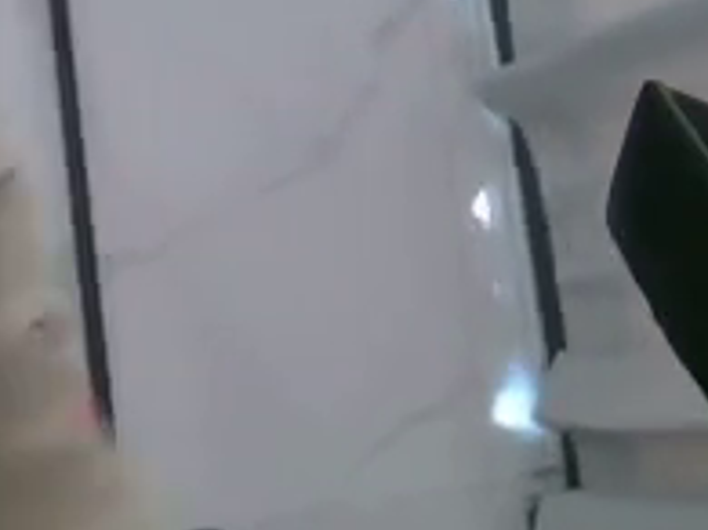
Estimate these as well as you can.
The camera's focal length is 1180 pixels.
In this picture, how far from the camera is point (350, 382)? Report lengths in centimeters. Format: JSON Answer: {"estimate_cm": 138.1}
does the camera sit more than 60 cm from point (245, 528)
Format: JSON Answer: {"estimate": true}
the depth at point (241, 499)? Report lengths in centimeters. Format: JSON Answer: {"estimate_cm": 126.1}
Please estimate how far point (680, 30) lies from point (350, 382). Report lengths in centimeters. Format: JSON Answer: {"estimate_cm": 54.6}
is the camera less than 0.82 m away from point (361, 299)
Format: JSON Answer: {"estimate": false}
